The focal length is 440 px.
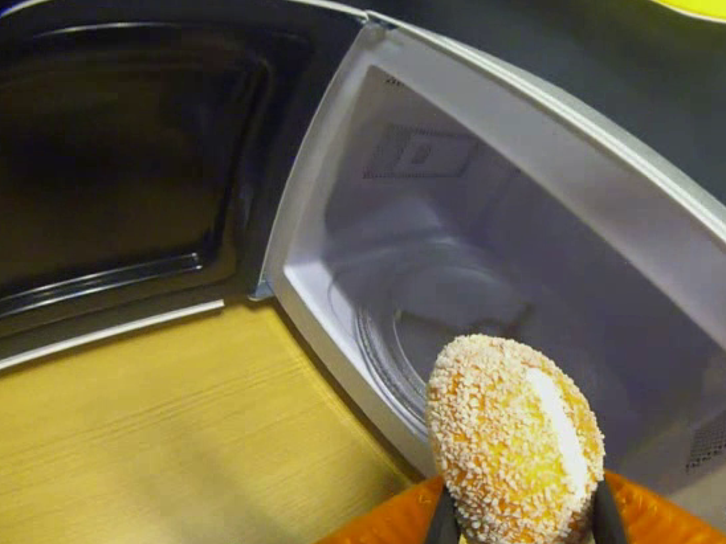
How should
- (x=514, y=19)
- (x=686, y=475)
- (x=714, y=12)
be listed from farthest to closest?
(x=514, y=19)
(x=714, y=12)
(x=686, y=475)

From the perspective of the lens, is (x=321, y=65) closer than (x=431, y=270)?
Yes

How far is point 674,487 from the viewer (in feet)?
0.39

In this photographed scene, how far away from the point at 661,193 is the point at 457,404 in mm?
102

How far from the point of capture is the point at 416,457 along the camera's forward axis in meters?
0.24

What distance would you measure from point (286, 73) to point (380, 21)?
5.7cm

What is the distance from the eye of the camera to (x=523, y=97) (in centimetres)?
13.6

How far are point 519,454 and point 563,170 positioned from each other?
4.28 inches

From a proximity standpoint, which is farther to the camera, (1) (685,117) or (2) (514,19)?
(2) (514,19)

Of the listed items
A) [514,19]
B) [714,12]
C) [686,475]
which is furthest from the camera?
[514,19]

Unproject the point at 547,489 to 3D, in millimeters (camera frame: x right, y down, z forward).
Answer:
(49, 73, 100)

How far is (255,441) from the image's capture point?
0.25 metres

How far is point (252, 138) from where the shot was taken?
0.23 m

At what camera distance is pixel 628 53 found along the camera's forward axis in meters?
0.35

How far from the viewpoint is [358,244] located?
0.33m

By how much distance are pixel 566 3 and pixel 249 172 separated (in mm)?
455

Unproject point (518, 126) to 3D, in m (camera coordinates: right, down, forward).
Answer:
(0.053, -0.062, 0.140)

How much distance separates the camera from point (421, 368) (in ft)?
0.88

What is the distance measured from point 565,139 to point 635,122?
1.163 feet

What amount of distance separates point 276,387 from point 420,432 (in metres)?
0.11

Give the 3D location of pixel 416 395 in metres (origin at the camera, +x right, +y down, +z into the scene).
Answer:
(0.030, 0.086, 0.250)

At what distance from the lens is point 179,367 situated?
0.889 feet

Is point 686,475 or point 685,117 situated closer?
point 686,475
